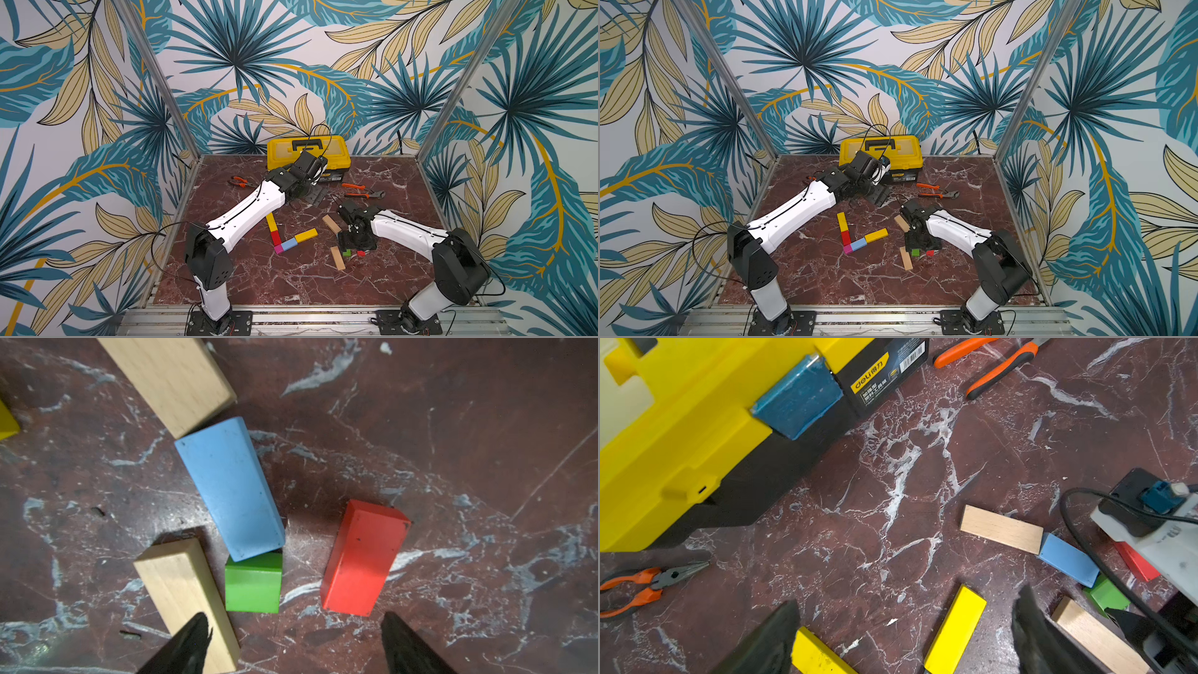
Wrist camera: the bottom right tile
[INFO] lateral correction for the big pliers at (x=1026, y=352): right
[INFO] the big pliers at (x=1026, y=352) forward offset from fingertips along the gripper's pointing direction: 287 millimetres
